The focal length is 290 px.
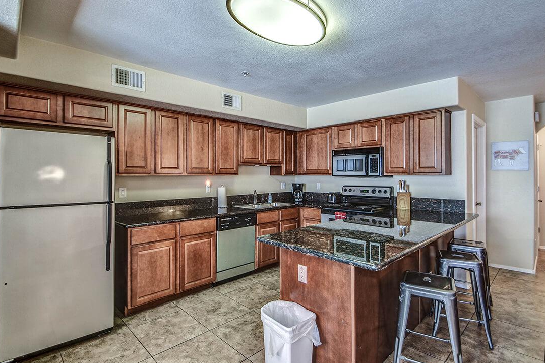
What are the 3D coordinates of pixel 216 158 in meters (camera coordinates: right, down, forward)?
(-0.76, -0.31, 3.82)

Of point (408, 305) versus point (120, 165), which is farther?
point (120, 165)

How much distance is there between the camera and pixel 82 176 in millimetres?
2344

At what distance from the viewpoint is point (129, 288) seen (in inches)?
110

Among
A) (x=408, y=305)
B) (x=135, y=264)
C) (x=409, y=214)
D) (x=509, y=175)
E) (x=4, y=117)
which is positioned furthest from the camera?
(x=509, y=175)

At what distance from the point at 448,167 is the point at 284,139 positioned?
2381mm

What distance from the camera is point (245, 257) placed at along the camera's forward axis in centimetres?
383

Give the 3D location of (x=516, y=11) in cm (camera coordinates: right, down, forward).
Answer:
(162, -113, 194)

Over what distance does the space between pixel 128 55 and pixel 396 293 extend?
10.2ft

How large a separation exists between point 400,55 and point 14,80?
3.32 metres

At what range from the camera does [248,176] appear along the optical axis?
4.66 meters

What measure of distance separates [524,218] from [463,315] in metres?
2.25

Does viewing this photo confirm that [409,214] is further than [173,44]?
Yes

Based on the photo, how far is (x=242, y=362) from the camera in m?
2.16

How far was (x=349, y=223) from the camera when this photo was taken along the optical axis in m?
2.83

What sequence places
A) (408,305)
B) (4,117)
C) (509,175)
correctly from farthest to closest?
1. (509,175)
2. (4,117)
3. (408,305)

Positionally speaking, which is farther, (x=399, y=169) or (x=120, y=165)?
(x=399, y=169)

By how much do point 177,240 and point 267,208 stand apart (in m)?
1.39

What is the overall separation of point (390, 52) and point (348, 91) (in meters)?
1.25

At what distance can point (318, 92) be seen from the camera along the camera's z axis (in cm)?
384

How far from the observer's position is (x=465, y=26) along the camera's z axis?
214 centimetres

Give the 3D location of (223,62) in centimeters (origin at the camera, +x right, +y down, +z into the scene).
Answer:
(-48, -116, 278)

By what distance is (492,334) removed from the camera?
2.58 meters
